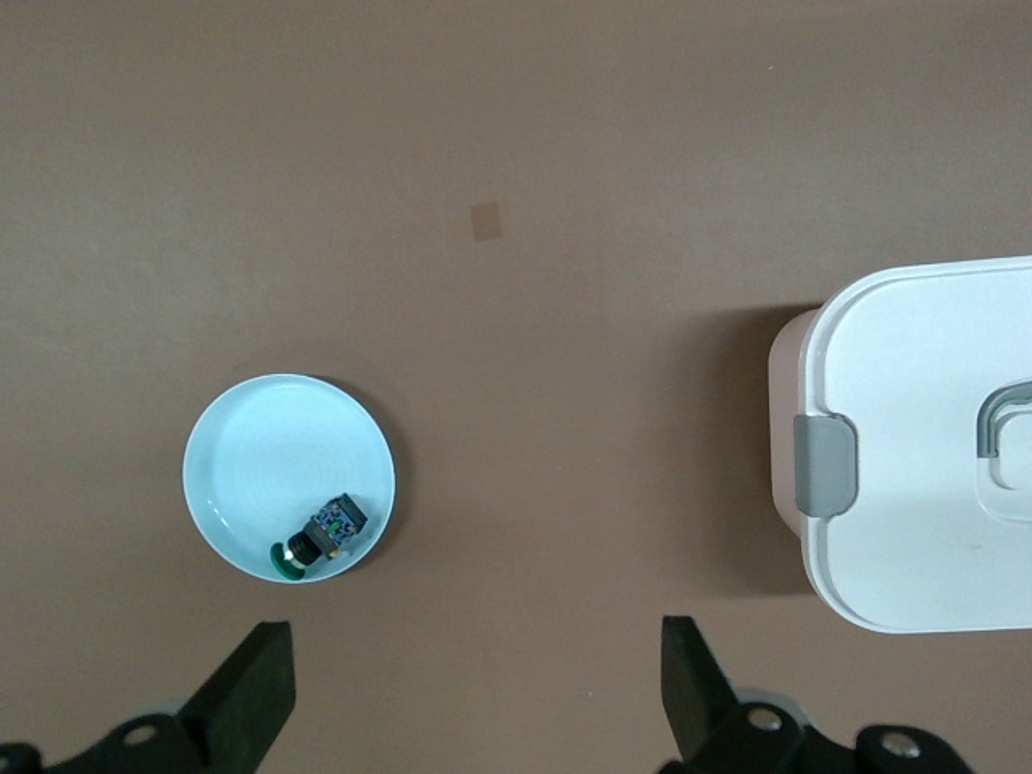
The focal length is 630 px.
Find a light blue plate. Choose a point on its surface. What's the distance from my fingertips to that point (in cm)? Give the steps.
Where the fingertips would meet: at (481, 630), depth ≈ 16.4 cm
Light blue plate: at (284, 442), depth ≈ 55.0 cm
Ahead = object depth - fingertip depth = 55.0 - 16.4 = 38.6 cm
Right of the fingertips ≈ -19.8 cm
Down from the fingertips ≈ -1.9 cm
Distance = √(ahead² + right² + down²) = √(38.6² + (-19.8)² + (-1.9)²) = 43.4 cm
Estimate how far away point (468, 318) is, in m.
0.536
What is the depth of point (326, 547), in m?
0.529
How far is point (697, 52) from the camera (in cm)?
50.7
